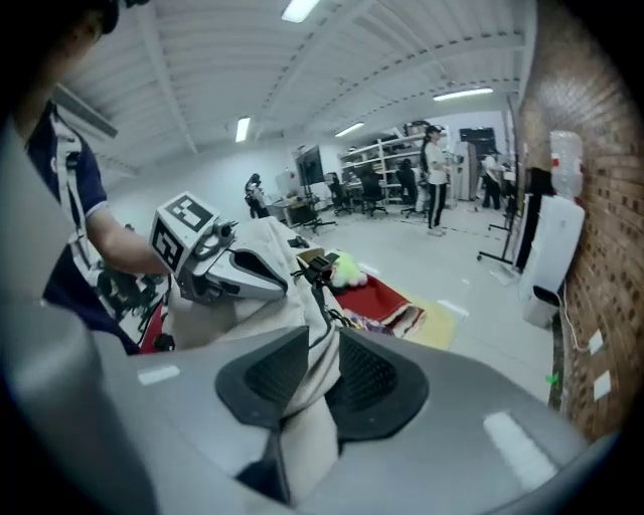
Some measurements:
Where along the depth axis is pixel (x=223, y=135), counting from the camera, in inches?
I'd estimate 107.1 inches.
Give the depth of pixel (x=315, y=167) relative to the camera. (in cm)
That's 260.9 centimetres.
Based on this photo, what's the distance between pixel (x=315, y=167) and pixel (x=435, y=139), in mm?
Roughly 2015 millimetres in a straight line.
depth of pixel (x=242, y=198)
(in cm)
Approximately 355.5 centimetres.
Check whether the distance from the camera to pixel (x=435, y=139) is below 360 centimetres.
yes
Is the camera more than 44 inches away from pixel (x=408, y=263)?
yes
